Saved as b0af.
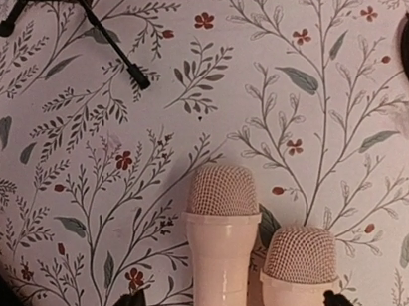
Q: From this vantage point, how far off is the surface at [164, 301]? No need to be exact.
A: roughly 235 mm
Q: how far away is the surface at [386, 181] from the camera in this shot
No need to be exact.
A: roughly 217 mm
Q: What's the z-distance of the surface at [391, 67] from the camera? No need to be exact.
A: roughly 227 mm
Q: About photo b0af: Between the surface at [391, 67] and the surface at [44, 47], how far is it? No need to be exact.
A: roughly 305 mm
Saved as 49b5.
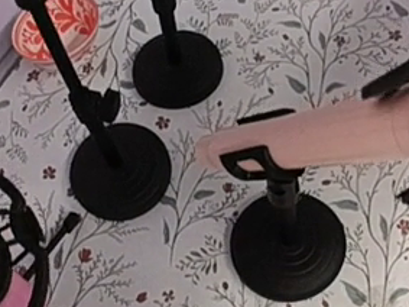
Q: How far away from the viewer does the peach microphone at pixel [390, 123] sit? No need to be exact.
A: roughly 213 mm
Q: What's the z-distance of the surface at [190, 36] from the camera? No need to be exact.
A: roughly 598 mm
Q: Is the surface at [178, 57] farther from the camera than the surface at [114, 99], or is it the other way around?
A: the surface at [178, 57]
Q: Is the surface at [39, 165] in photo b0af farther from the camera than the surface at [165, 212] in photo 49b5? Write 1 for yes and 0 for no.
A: 0
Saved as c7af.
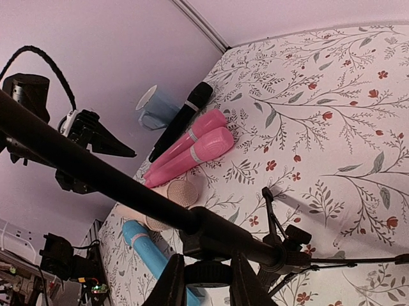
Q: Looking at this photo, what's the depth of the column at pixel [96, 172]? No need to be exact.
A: roughly 64 mm
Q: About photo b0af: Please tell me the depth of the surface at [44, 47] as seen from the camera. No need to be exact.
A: roughly 290 mm
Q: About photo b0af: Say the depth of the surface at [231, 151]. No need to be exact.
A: roughly 242 mm
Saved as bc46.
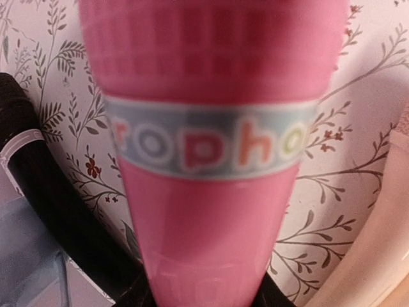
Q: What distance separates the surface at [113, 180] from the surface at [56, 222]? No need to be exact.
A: roughly 50 mm
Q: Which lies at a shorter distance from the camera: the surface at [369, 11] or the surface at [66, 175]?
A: the surface at [369, 11]
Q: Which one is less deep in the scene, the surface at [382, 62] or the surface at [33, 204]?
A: the surface at [382, 62]
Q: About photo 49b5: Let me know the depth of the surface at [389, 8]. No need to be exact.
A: roughly 610 mm
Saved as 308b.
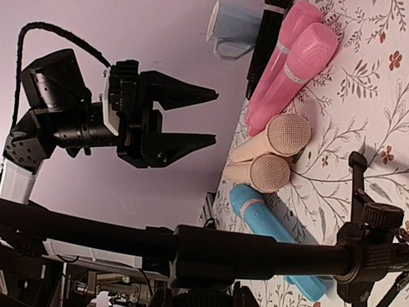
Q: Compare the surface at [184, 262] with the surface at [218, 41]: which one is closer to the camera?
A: the surface at [184, 262]
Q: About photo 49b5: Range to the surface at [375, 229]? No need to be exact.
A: roughly 476 mm
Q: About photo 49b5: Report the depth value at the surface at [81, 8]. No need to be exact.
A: roughly 604 mm
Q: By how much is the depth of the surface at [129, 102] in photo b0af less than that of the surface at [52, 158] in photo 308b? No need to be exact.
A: 398 mm
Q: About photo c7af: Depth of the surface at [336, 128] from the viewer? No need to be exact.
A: roughly 241 mm
